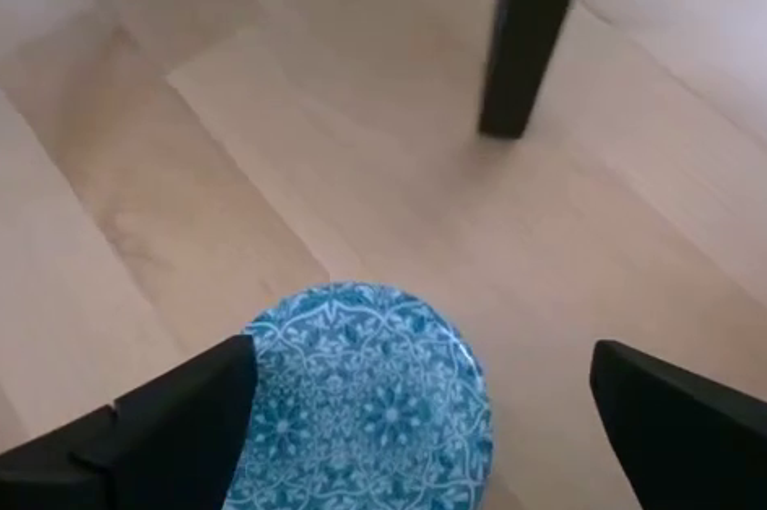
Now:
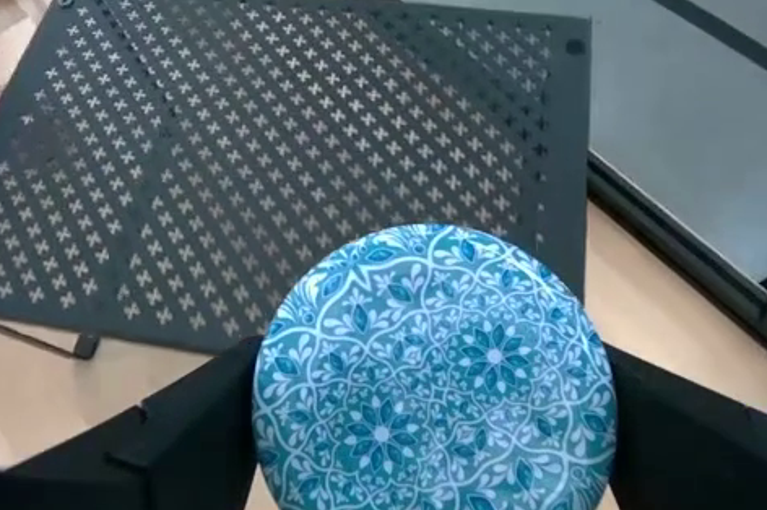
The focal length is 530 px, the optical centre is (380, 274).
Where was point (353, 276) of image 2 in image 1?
moved
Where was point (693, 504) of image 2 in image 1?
on the gripper
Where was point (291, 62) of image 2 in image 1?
out of view
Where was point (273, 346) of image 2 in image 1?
moved
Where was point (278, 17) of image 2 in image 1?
out of view
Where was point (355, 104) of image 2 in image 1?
out of view
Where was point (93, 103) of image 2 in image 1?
out of view
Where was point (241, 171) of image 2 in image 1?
out of view
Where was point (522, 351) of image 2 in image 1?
moved
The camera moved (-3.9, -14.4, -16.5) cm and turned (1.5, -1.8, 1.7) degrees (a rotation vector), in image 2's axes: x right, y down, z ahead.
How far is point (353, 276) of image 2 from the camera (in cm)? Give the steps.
Match in image 1: it moved, so can't triangulate
Estimated depth ~ 9.0 cm
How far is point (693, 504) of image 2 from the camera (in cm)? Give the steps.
Match in image 1: it moves with the camera, so can't triangulate
Estimated depth ~ 7.2 cm
